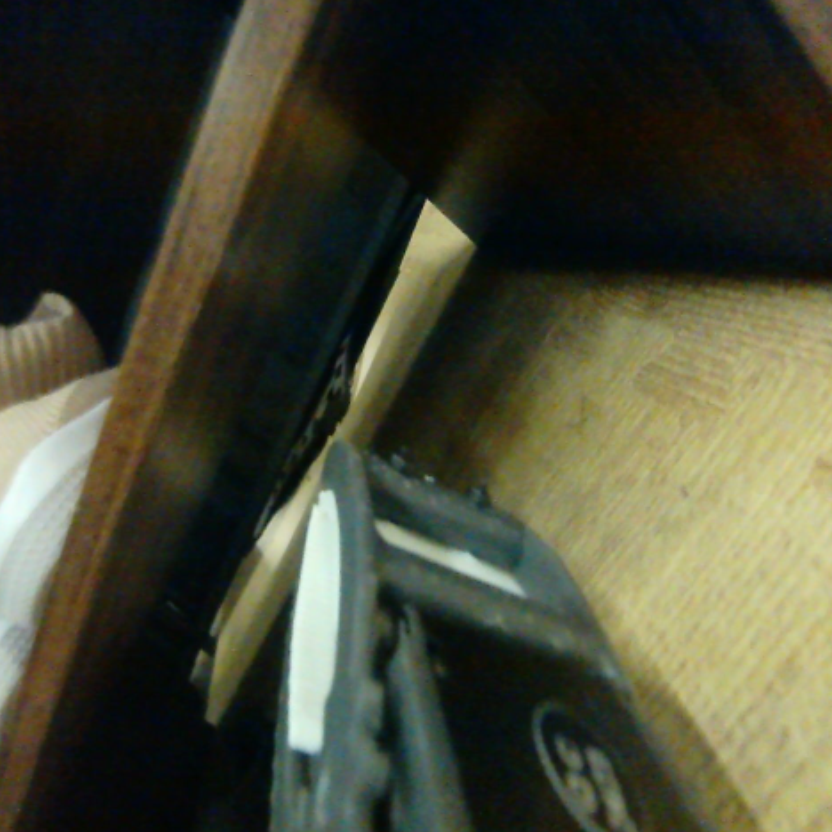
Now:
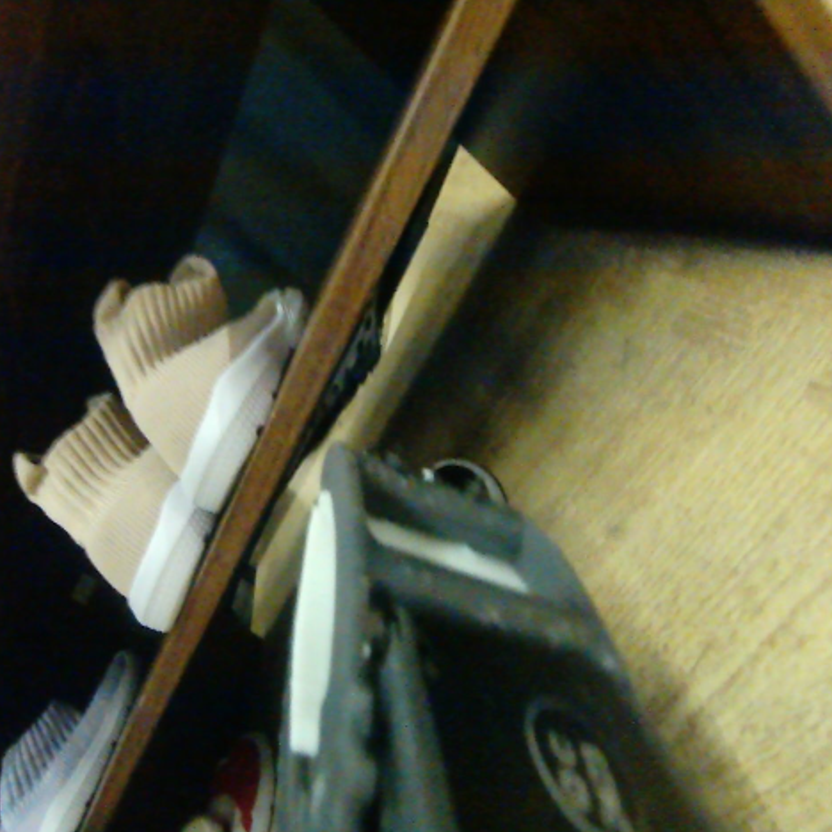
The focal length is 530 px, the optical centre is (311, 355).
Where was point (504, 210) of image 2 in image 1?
[464, 255]
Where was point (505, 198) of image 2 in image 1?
[466, 243]
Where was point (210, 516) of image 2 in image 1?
[29, 634]
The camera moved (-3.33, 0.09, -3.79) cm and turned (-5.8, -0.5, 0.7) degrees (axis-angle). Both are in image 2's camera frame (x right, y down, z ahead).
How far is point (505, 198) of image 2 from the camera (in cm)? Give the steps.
Match in image 1: (466, 243)
Lens distortion: small
Corrected for the turn = (466, 243) rotated by (5.8, 0.5, -0.7) degrees = (474, 183)
Disparity in x = 474 − 505 = -31 px
Pixels from centre = 474 − 311 = 163 px
Depth = (focal length × move right − pixels from centre × move ahead) ÷ disparity = (530 × (-3.33) − 163 × (-3.79)) ÷ (-31) = (-1764.9 − (-617.77)) ÷ (-31) = -1147.13 ÷ (-31) = 37.0 cm
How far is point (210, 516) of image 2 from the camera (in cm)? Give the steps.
Match in image 1: (29, 634)
Lens distortion: small
Corrected for the turn = (29, 634) rotated by (5.8, 0.5, -0.7) degrees = (51, 571)
Disparity in x = 51 − 210 = -159 px
Pixels from centre = 51 − 311 = -260 px
Depth = (focal length × move right − pixels from centre × move ahead) ÷ disparity = (530 × (-3.33) − (-260) × (-3.79)) ÷ (-159) = (-1764.9 − 985.4) ÷ (-159) = -2750.3 ÷ (-159) = 17.3 cm
